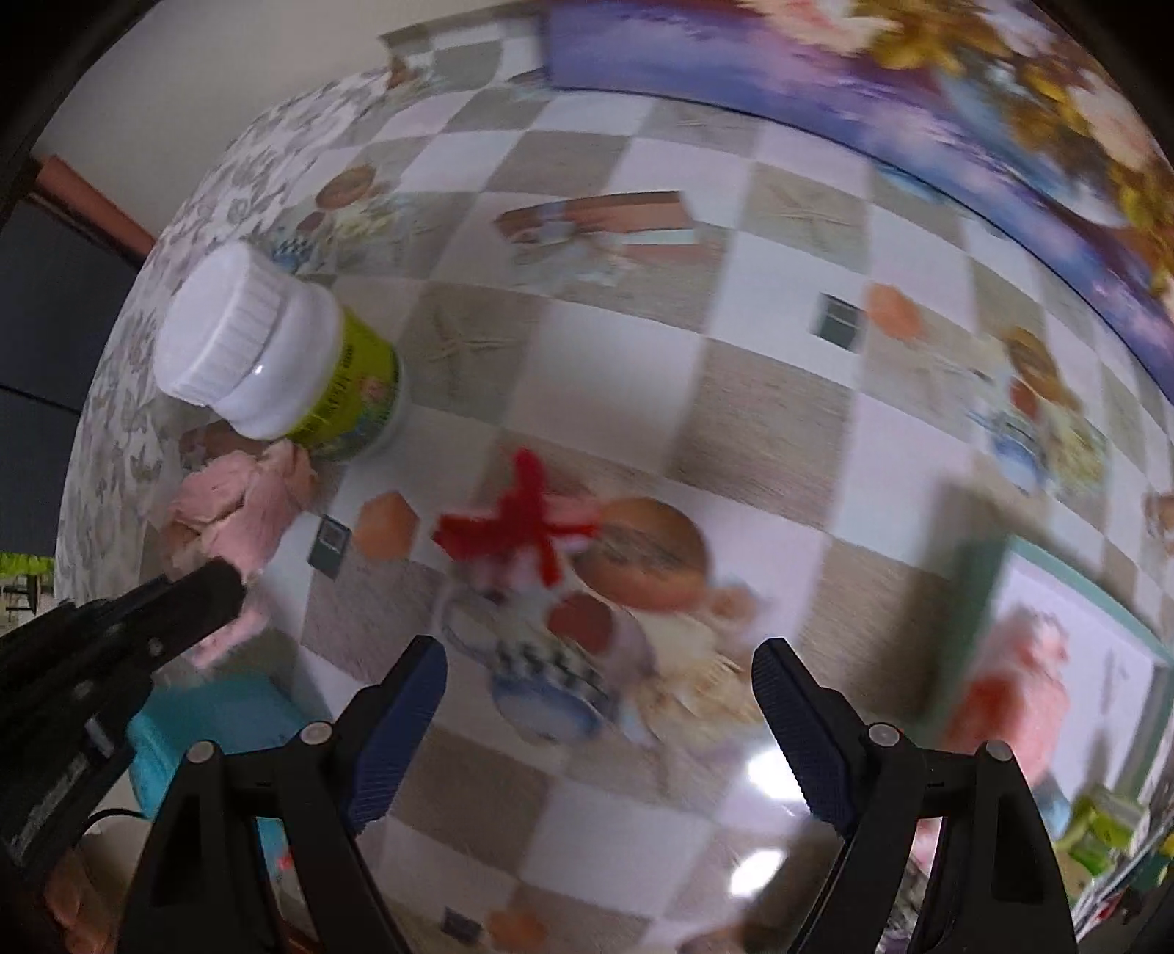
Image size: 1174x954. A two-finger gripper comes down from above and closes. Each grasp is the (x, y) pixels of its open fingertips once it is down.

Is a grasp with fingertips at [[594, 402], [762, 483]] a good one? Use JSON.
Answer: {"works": false, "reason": "misses"}

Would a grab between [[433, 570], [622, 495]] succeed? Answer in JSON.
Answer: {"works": true}

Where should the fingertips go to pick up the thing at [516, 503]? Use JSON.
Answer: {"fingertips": [[511, 600], [553, 433]]}

